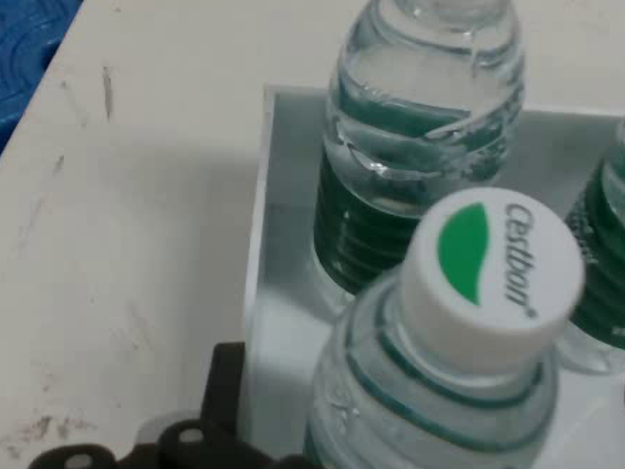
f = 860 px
Q: What's the z-distance of pixel column 593, row 300 from the camera?
A: 310 mm
Q: Measure the straight-line distance from pixel column 469, row 279 to pixel column 57, row 155.
A: 286 mm
Q: I need to know if pixel column 394, row 155 is closer than 100 mm to the camera. Write 1 for yes and 0 for no.
A: 0
Q: i need the depth for pixel column 486, row 432
A: 182 mm
Q: I'd like the distance from the camera to pixel column 57, row 155.
A: 399 mm
Q: Say the depth of pixel column 516, row 461.
A: 194 mm
